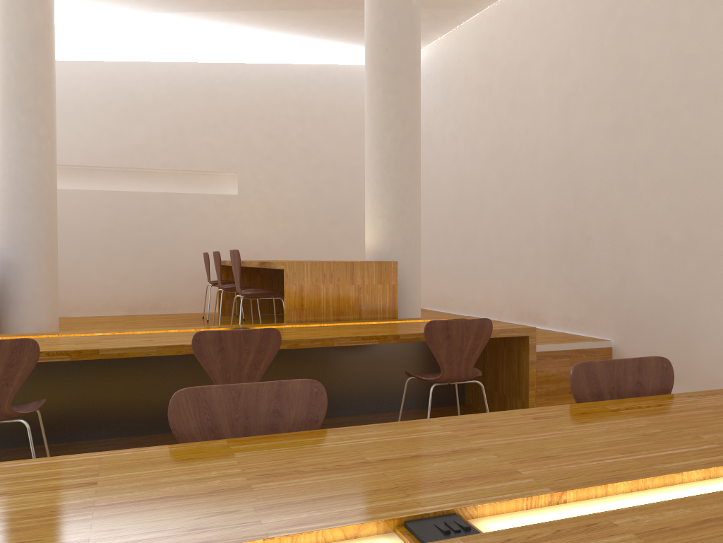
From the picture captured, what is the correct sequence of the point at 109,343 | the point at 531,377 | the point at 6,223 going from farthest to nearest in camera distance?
the point at 6,223
the point at 531,377
the point at 109,343

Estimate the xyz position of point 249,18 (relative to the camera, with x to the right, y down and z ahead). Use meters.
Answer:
(-1.20, -2.72, 6.73)

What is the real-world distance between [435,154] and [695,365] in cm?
417

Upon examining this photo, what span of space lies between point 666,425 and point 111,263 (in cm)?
648

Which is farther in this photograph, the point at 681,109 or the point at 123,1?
the point at 123,1

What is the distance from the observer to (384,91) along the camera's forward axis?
460 cm

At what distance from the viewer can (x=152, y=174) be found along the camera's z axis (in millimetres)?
7267

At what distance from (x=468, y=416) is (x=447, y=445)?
0.85ft

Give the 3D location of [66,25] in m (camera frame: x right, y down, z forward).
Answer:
(-3.22, -2.68, 6.84)

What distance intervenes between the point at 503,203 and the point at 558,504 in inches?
208

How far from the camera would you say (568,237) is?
5.24 m

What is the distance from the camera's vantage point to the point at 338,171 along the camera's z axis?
25.7 ft

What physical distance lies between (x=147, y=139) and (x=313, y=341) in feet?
15.8

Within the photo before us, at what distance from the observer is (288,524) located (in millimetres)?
941

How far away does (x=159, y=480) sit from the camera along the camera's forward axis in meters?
1.13

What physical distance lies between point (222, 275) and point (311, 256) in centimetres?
128

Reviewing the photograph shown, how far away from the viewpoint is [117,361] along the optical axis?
11.5 feet

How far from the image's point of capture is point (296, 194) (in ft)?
25.1

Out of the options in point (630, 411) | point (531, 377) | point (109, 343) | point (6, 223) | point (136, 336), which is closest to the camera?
point (630, 411)

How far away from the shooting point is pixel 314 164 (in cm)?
771

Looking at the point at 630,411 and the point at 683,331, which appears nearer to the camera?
the point at 630,411

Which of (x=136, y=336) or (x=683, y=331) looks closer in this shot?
(x=136, y=336)

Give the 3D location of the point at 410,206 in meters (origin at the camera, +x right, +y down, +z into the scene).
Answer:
(0.36, -0.48, 4.64)
